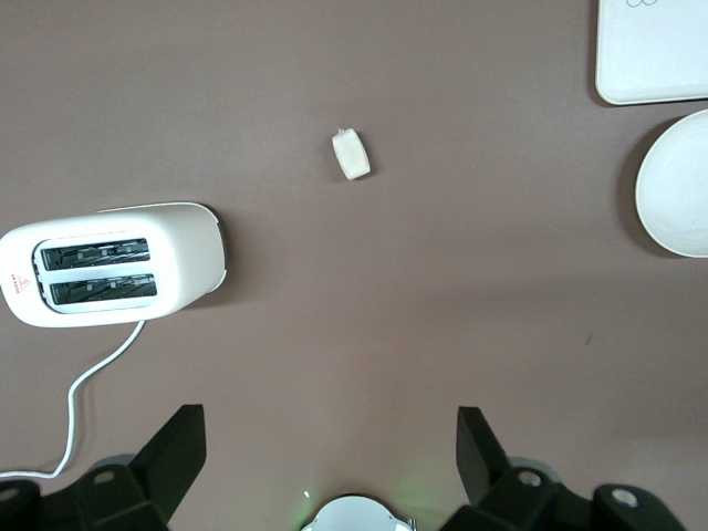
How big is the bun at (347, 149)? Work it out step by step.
Actual size ≈ 6.9 cm
Edge pixels: (338, 130), (361, 175)
Size in pixels = √((361 − 338)² + (175 − 130)²) = 51 px
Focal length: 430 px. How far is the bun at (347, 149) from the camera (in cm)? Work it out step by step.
Depth = focal length × actual size / size in pixels = 430 × 6.9 / 51 = 58.2 cm
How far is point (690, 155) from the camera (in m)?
0.584
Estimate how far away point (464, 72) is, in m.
0.581
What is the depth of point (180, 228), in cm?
51.4
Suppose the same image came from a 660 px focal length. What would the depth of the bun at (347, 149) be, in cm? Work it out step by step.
Depth = focal length × actual size / size in pixels = 660 × 6.9 / 51 = 89.3 cm
